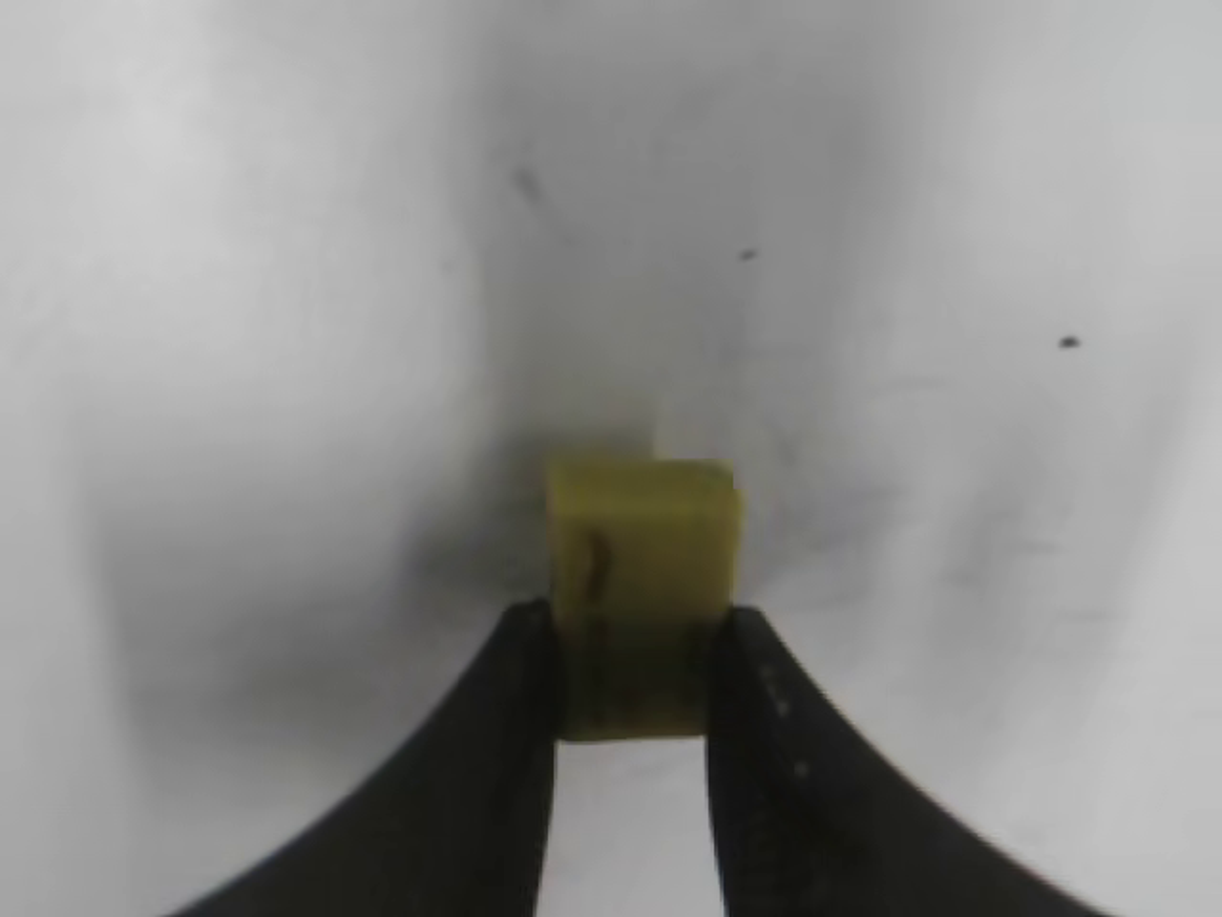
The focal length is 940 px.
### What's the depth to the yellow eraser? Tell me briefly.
0.106 m or so.

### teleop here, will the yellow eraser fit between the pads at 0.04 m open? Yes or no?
Yes.

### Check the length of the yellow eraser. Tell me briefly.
Roughly 0.035 m at its longest.

